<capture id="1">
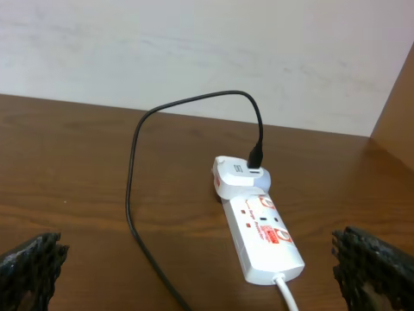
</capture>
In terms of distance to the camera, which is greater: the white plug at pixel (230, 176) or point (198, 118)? Point (198, 118)
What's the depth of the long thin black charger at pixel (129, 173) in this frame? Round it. Approximately 38 centimeters
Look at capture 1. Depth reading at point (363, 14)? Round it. Approximately 56 centimeters
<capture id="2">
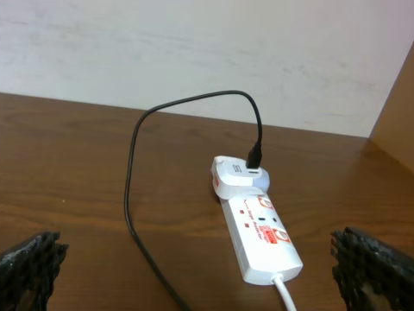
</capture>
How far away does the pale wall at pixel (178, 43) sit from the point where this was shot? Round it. Approximately 54 centimeters
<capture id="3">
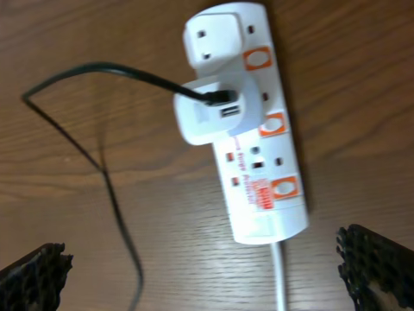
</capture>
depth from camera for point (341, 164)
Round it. Approximately 24 centimeters
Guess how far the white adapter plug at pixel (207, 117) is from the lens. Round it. Approximately 21 centimeters
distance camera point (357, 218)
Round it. Approximately 25 centimeters
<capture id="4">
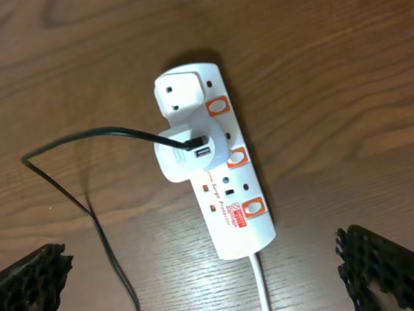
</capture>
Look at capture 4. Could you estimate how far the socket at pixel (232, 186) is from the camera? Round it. Approximately 28 centimeters
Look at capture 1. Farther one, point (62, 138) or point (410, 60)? Point (410, 60)
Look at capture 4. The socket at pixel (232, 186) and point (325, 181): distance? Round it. Approximately 10 centimeters
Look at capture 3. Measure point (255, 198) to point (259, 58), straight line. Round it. Approximately 12 centimeters
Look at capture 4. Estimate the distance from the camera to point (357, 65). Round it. Approximately 27 centimeters
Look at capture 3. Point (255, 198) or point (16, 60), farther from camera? Point (16, 60)
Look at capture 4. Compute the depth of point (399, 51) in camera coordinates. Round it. Approximately 27 centimeters
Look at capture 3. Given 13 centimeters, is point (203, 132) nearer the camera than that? No
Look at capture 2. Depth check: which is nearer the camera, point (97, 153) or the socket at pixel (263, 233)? The socket at pixel (263, 233)
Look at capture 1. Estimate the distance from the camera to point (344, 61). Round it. Approximately 61 centimeters
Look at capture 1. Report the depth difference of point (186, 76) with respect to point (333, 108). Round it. Approximately -9 centimeters
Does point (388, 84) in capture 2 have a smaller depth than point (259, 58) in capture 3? No
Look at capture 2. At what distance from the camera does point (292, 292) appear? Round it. Approximately 28 centimeters
